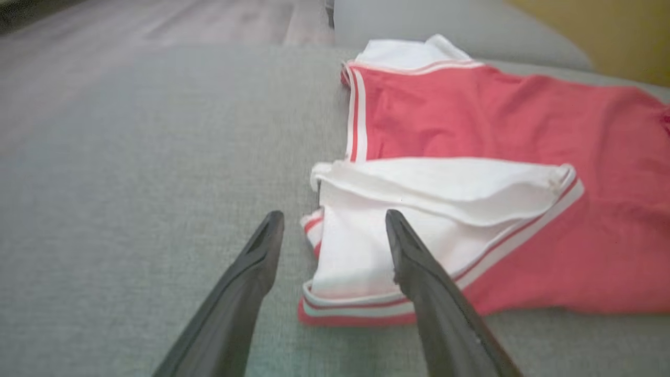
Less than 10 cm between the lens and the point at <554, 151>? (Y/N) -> N
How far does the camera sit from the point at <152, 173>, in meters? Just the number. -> 0.167
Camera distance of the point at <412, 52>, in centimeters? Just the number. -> 28.7
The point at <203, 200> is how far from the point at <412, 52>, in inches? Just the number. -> 10.7
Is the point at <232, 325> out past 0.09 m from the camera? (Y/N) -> N
